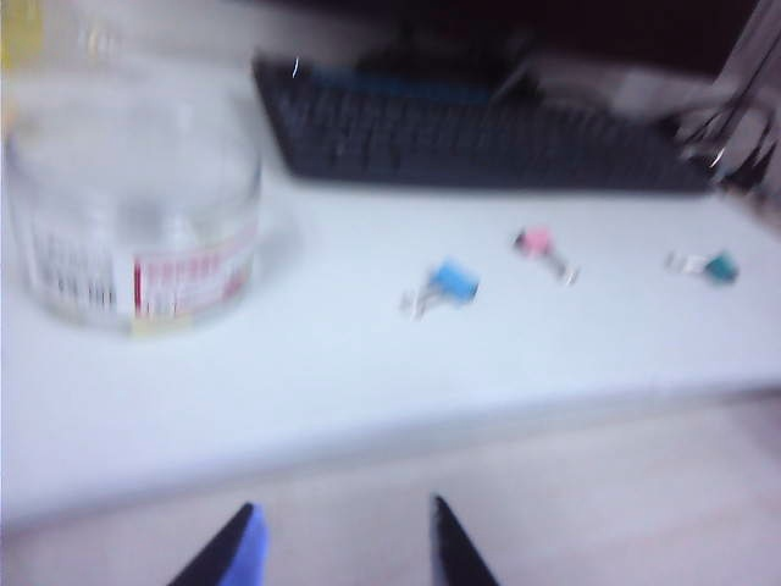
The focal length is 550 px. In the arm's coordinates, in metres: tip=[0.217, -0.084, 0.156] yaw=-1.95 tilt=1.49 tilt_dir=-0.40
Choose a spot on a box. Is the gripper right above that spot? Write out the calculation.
Box: pixel (133, 206)
Where the gripper would land: below the picture
Error right in the picture ≈ -0.086 m
Error up in the picture ≈ 0.126 m
Picture right, in the arm's axes = (cos(yaw), sin(yaw)) = (cos(-1.95), sin(-1.95)) = (-0.370, -0.929)
Picture up, in the arm's axes = (-sin(yaw), cos(yaw)) = (0.929, -0.370)
Move = error right × picture right + error up × picture up = -0.086 × (-0.370, -0.929) + 0.126 × (0.929, -0.370) = (0.149, 0.033) m
Target = tip + move = (0.217, -0.084) + (0.149, 0.033) = (0.366, -0.051) m
Distance to move = √(0.149² + 0.033²) = 0.153 m
Lined up (within 0.02 m)? 0.153 ≥ 0.02, so no
